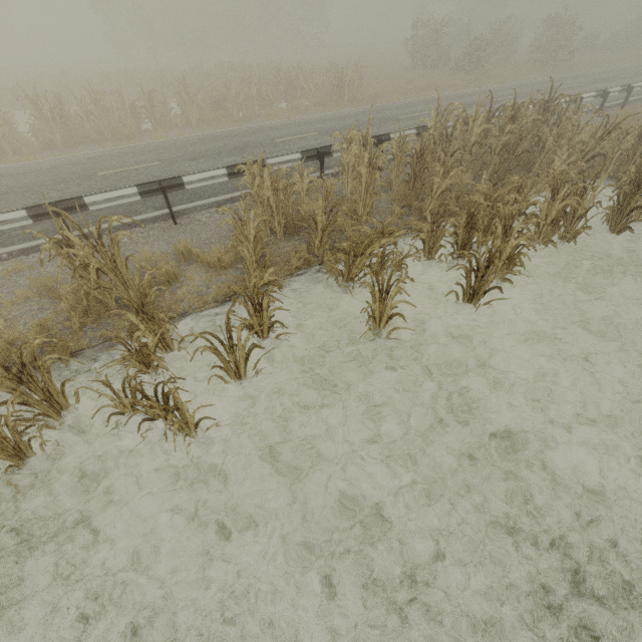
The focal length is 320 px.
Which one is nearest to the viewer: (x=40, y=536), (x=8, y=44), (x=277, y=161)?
(x=40, y=536)

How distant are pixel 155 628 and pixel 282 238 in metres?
6.05

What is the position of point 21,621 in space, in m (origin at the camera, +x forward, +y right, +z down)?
(3.09, -2.88, 2.89)

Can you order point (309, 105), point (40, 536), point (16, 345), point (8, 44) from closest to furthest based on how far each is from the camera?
1. point (40, 536)
2. point (16, 345)
3. point (309, 105)
4. point (8, 44)

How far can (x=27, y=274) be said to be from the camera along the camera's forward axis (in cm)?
616

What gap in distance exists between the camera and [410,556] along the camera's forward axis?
3361mm

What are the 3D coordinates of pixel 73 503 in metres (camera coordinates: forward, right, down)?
(3.86, -2.97, 2.19)

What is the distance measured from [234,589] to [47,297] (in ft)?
18.1

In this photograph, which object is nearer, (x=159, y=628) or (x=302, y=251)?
(x=159, y=628)

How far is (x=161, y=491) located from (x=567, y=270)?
8235mm

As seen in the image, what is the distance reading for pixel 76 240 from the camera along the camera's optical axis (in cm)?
411

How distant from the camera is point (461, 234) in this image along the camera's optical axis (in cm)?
614

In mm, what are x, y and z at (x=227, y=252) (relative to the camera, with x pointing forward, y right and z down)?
(6520, -1905, -1396)

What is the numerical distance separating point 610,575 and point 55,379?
716 centimetres

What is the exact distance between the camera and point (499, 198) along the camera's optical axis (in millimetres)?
6105

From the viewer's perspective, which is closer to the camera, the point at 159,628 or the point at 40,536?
the point at 159,628

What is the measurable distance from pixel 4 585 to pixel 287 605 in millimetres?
2932

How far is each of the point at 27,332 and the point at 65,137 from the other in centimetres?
1245

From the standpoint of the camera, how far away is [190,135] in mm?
13156

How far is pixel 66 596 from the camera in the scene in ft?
10.5

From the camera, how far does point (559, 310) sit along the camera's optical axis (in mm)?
5930

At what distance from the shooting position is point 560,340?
542cm

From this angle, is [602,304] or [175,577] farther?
[602,304]
